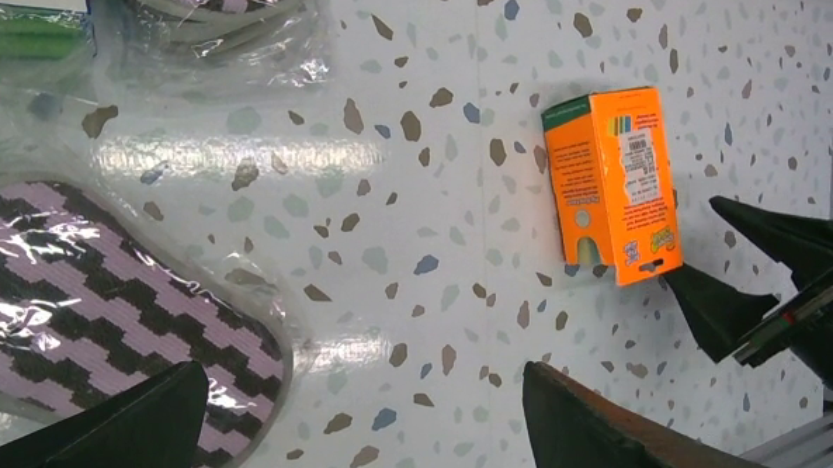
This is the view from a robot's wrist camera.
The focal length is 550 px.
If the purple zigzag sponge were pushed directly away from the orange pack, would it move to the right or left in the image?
Left.
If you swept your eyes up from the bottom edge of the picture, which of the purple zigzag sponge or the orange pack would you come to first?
The purple zigzag sponge.
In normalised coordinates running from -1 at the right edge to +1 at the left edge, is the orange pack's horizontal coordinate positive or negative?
Negative.
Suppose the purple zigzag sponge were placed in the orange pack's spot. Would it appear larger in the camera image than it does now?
No.
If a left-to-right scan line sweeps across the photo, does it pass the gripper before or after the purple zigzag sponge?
After.
